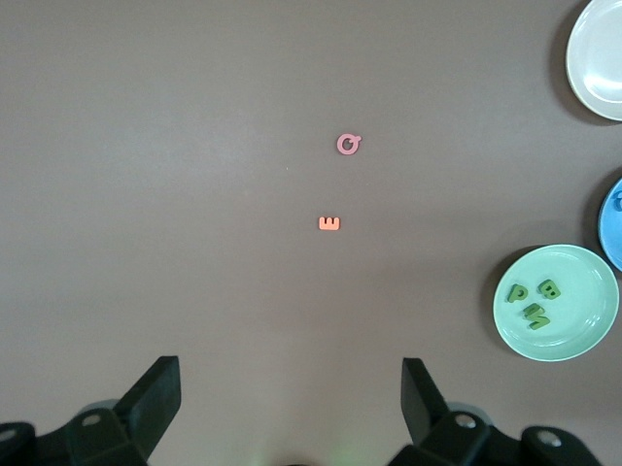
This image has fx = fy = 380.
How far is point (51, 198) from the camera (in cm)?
62.9
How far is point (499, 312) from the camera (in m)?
0.623
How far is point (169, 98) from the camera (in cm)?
59.6
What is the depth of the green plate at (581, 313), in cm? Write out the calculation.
True size ~ 19.6 cm
Edges: (555, 245), (555, 360)
Size in pixels = 360 - 245 = 115 px
Distance = focal length * true size / size in pixels = 380 * 19.6 / 115 = 64.8 cm
